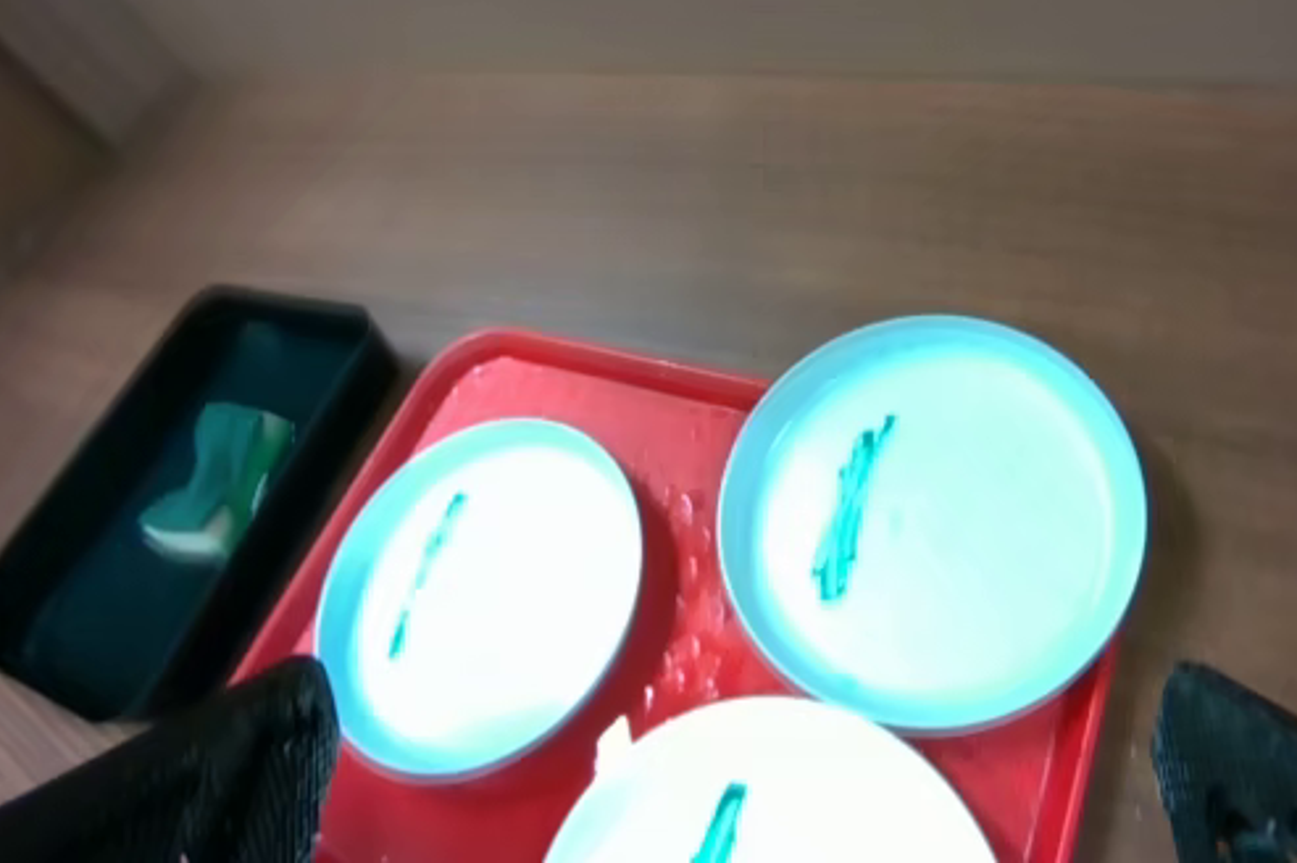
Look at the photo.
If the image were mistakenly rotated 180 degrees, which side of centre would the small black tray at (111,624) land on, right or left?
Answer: Right
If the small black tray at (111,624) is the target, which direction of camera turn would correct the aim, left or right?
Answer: Left
